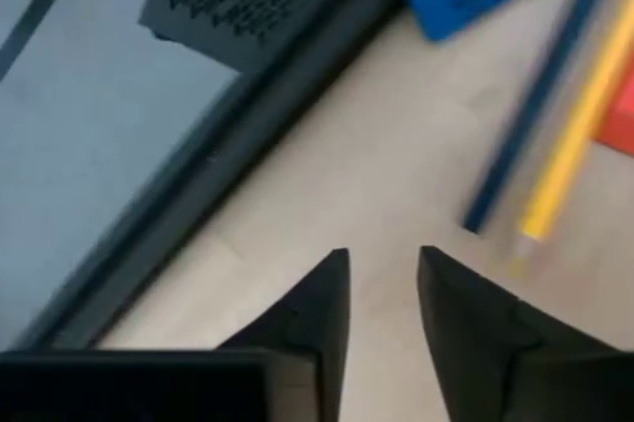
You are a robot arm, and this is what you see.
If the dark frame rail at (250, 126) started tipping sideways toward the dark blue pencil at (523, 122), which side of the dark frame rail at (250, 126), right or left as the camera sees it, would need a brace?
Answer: Right
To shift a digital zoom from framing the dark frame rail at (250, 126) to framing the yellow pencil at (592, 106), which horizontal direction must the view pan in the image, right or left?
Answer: Right
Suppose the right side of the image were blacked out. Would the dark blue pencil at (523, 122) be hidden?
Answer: Yes
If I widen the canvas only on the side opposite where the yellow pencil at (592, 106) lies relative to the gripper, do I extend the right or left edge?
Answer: Left
